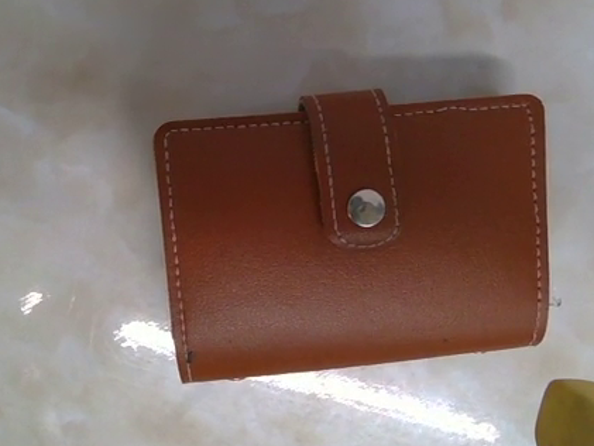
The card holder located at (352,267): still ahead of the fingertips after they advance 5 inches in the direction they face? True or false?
False

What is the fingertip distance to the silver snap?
About 2.5 inches

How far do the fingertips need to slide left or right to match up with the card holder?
Right by 0.9 inches

